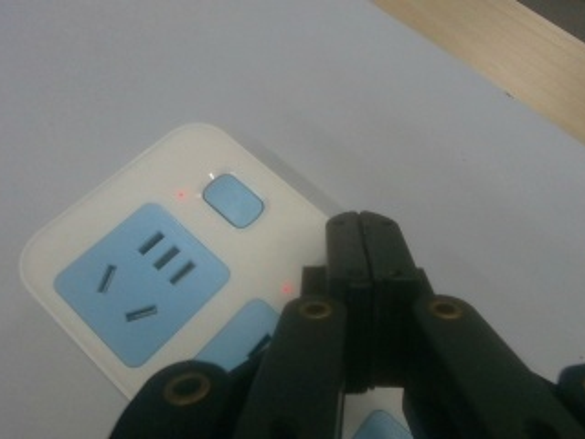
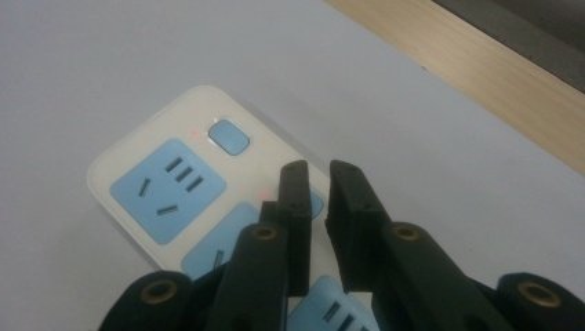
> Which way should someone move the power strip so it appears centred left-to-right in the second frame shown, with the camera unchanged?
Right
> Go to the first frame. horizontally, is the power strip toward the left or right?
Left
